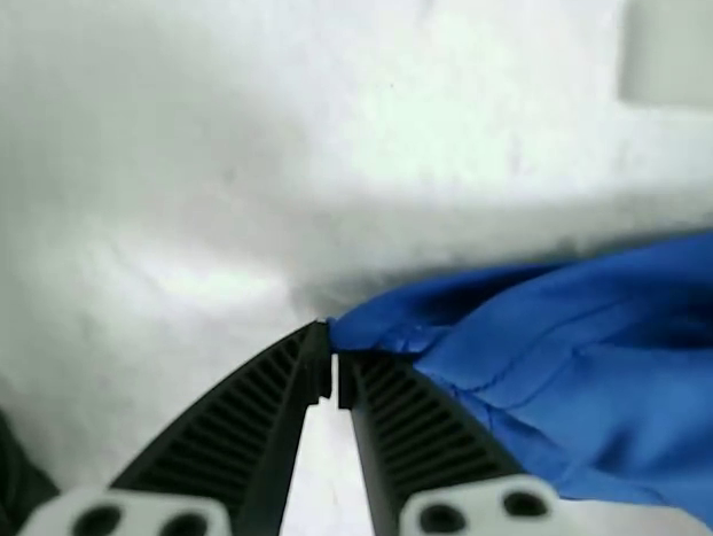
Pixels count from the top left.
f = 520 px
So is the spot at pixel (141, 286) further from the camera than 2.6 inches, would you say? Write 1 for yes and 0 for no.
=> 1
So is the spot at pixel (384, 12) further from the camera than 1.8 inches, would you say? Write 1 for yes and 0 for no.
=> 1
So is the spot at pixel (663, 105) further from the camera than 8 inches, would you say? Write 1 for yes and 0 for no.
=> 0
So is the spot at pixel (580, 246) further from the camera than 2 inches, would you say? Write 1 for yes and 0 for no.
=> 1
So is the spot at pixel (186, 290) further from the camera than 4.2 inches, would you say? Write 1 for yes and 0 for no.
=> 1
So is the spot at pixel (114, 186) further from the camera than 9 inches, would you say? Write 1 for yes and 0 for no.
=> 0
